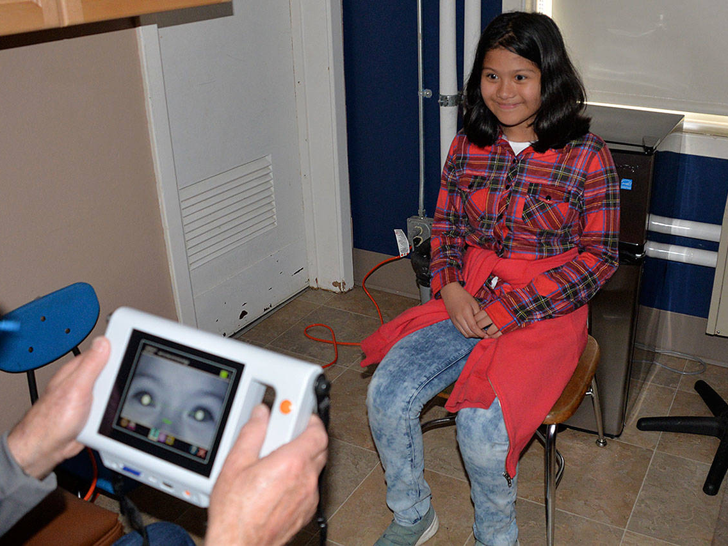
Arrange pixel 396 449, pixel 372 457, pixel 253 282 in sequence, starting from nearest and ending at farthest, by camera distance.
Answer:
pixel 396 449 → pixel 372 457 → pixel 253 282

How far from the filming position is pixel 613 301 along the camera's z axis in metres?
2.19

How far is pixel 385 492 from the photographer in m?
2.21

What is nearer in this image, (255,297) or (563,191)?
(563,191)

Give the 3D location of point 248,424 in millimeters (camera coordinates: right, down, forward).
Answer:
(-153, 200, 1016)

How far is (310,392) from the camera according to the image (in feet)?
3.32

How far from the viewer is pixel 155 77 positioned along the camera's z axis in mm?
2436

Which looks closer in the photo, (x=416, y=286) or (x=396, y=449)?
(x=396, y=449)

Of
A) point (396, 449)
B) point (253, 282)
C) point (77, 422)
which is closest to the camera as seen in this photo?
point (77, 422)

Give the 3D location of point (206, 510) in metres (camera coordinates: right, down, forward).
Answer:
(-0.44, 0.67, 2.15)

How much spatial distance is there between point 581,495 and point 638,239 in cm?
73

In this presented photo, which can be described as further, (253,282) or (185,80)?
(253,282)

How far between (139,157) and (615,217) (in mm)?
1483

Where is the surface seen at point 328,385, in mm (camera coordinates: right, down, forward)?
(-48, 151, 1036)

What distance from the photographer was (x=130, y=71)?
238cm

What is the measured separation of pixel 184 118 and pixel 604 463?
68.2 inches

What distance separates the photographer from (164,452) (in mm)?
1062

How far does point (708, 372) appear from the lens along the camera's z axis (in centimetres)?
267

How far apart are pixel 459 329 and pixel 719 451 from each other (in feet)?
2.98

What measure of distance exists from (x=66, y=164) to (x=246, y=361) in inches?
57.0

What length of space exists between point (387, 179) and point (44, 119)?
1.43 metres

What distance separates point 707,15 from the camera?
234cm

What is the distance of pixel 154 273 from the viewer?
2611 mm
